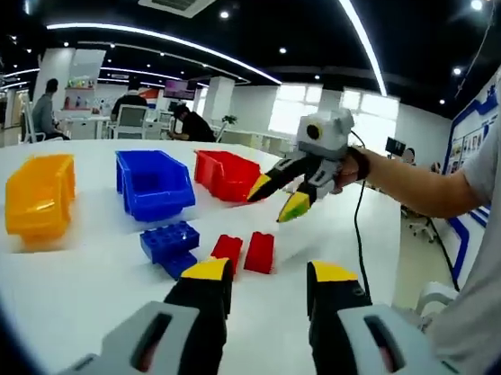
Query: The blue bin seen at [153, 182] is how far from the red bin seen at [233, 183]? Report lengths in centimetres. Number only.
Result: 18
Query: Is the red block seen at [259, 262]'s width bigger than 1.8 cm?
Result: yep
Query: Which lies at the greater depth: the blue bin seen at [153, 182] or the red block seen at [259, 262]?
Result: blue bin
